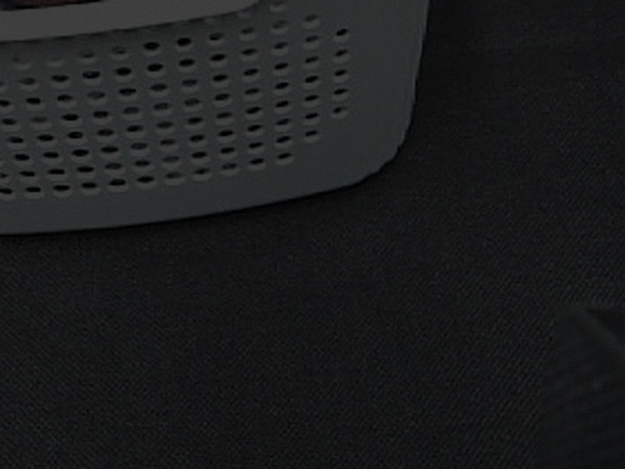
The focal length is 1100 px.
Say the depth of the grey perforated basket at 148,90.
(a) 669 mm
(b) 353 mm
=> (b)
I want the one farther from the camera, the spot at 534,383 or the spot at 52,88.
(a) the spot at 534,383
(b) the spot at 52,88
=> (a)
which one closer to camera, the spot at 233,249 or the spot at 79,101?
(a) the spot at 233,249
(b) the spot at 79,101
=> (b)
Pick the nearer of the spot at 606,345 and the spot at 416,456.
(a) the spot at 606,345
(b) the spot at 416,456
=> (a)
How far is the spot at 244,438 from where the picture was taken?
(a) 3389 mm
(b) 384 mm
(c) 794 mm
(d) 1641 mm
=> (b)
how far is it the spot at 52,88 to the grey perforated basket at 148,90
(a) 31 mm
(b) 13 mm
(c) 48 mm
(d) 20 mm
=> (a)
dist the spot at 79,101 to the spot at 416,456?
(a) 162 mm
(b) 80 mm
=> (a)
